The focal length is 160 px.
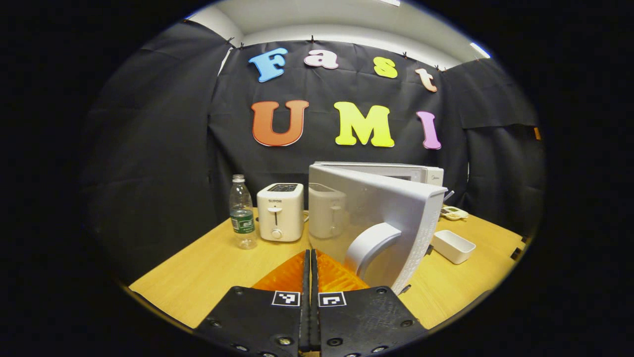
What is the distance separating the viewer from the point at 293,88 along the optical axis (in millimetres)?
747

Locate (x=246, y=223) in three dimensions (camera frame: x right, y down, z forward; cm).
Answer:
(-16.0, 11.6, 33.3)

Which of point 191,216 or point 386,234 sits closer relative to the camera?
point 386,234

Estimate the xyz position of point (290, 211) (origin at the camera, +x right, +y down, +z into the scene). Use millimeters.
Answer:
(-62, 91, 388)

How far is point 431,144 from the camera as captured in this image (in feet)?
2.537

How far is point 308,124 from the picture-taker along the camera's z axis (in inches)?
30.34

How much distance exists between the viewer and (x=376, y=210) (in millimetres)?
141

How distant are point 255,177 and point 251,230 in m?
0.446

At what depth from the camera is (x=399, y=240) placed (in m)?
0.110

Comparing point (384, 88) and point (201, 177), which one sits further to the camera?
point (384, 88)

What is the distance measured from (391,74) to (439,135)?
1.854ft

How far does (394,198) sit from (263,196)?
32.7 cm

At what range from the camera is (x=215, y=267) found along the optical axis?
9.48 inches

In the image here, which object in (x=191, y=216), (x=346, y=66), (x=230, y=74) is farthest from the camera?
(x=346, y=66)

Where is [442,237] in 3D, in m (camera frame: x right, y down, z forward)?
(0.354, 0.182, 0.306)

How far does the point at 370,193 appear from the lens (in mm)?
152

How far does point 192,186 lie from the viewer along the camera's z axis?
58.6 cm

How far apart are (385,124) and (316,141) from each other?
1.362 ft

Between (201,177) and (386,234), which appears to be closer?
(386,234)

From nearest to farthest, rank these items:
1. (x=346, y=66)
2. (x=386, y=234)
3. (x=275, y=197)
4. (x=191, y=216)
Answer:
1. (x=386, y=234)
2. (x=275, y=197)
3. (x=191, y=216)
4. (x=346, y=66)

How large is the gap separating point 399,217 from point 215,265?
0.361 meters

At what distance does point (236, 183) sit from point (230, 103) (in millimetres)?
645

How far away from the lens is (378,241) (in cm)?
10.8
